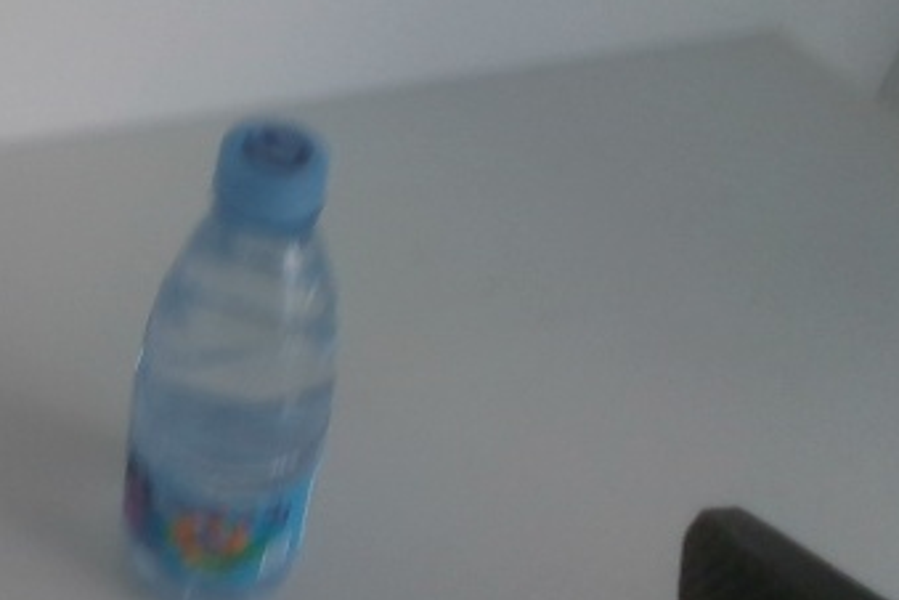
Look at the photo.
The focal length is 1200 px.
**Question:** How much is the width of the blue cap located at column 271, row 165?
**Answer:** About 1.2 in.

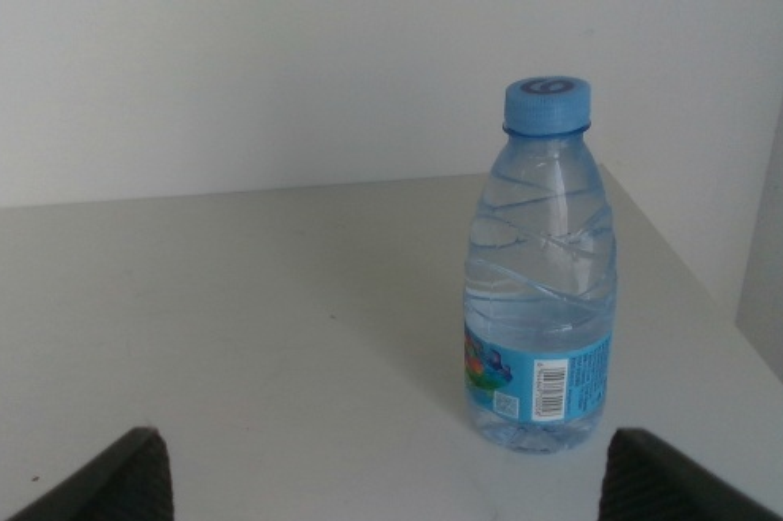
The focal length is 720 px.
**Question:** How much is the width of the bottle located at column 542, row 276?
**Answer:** About 2.4 in.

